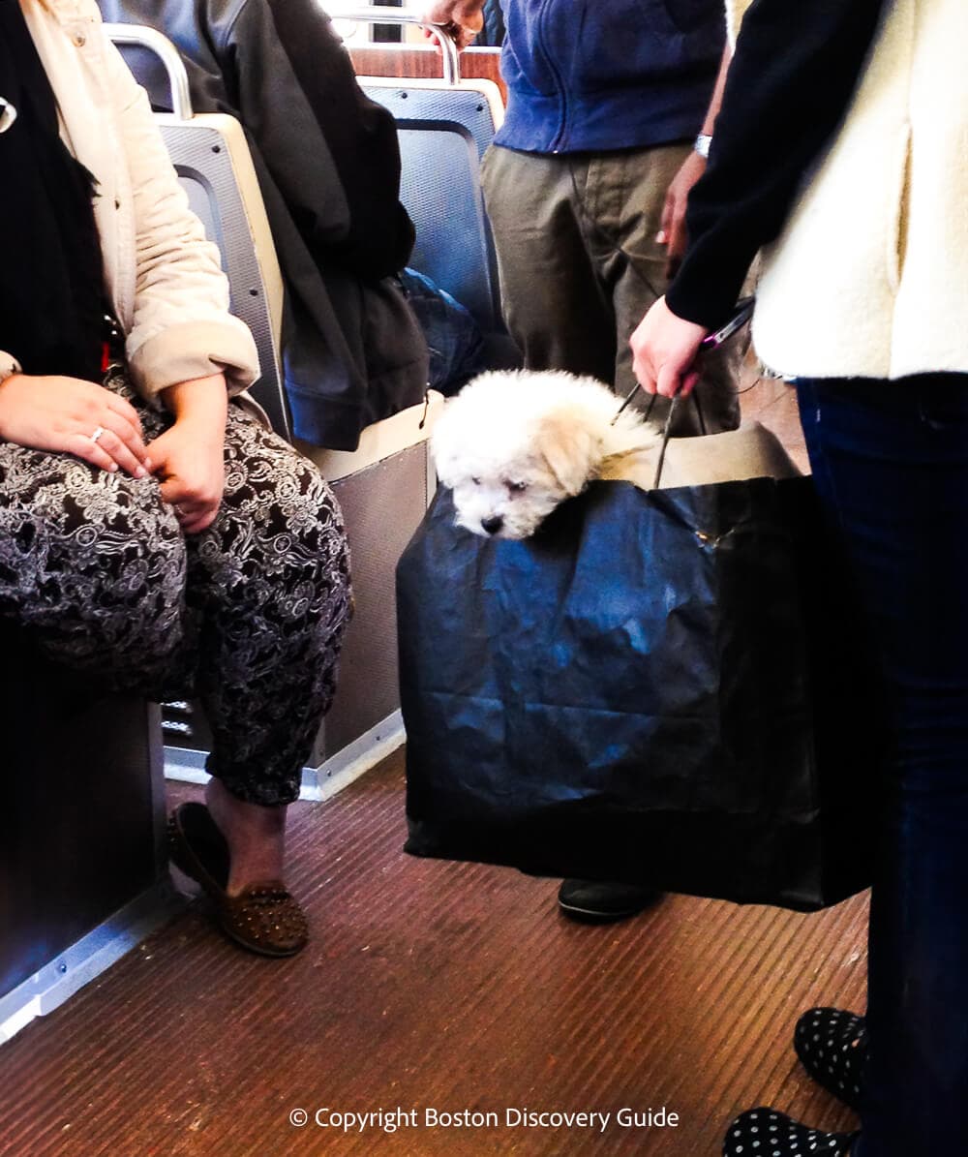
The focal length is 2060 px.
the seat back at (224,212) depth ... 2.593 meters
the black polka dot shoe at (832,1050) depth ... 2.158 meters
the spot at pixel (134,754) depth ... 2.397 meters
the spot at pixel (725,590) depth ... 1.805 meters
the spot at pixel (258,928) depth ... 2.397 meters
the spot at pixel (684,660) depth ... 1.818 meters
